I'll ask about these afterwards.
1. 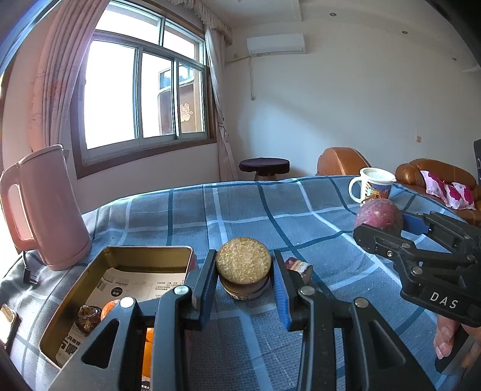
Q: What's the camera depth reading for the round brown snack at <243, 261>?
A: 10.6 cm
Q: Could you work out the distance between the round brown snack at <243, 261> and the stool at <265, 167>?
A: 205.2 cm
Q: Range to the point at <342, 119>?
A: 201.7 cm
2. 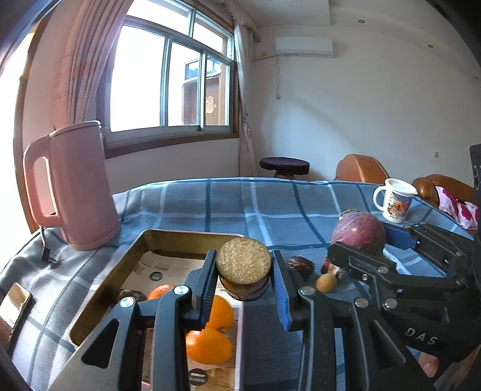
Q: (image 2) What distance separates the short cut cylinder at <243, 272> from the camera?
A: 10.2 cm
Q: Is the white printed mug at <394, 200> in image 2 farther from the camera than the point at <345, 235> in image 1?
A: Yes
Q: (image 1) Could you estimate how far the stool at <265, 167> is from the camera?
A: 208.1 cm
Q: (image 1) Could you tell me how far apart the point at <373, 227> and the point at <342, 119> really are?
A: 256.6 cm
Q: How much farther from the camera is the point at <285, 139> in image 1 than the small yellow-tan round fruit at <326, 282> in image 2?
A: 221.2 cm
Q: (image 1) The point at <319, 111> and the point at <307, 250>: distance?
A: 244.3 cm
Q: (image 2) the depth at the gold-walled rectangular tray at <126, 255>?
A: 19.1 cm
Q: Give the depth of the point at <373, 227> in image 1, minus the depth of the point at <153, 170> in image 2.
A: -113.0 cm
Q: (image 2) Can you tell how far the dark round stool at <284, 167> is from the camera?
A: 206.4 cm
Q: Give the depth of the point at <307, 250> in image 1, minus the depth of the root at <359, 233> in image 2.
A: 16.7 cm
